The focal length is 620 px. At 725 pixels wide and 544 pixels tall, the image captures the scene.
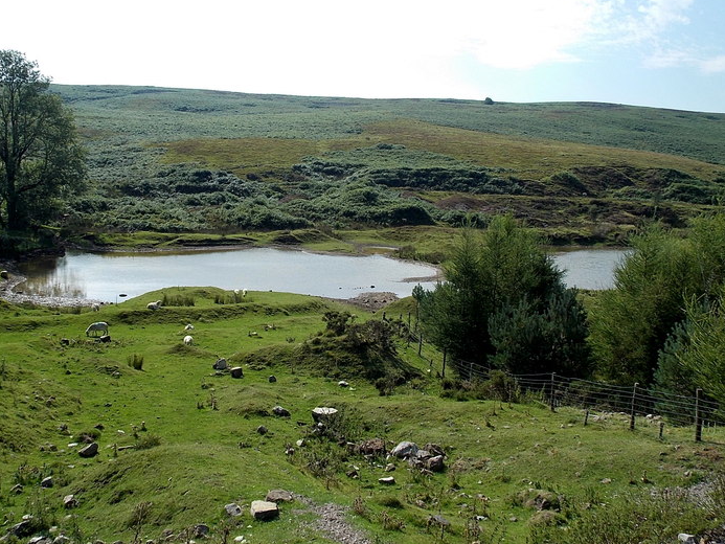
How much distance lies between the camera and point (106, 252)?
71.1 metres

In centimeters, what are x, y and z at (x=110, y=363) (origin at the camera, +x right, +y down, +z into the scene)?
(-1032, 375, 2514)

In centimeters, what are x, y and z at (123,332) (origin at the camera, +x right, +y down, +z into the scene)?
(-1272, 321, 3272)

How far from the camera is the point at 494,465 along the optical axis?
17.1m

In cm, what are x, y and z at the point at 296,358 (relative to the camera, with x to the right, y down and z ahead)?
(-296, 387, 2777)

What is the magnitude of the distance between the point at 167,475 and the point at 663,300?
884 inches

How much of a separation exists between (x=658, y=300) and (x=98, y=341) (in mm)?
25779

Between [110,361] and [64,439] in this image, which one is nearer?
[64,439]

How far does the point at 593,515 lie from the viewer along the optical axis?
13.6 m

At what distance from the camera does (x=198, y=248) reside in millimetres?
78203

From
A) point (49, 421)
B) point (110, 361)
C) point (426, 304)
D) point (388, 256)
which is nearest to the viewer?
point (49, 421)

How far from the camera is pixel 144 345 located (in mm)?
29970

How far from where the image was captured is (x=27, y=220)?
66.7 metres

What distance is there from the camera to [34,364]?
23.7 meters

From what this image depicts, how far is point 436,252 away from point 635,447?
61.3 metres

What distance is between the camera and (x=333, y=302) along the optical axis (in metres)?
47.2

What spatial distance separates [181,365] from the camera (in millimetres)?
26807

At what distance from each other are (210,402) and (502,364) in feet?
43.0

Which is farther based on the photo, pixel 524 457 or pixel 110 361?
pixel 110 361

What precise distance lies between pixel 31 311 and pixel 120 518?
87.0 feet

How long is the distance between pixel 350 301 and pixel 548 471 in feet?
111

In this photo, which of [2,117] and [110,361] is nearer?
[110,361]

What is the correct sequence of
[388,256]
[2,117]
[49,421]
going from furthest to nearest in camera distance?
[388,256] → [2,117] → [49,421]
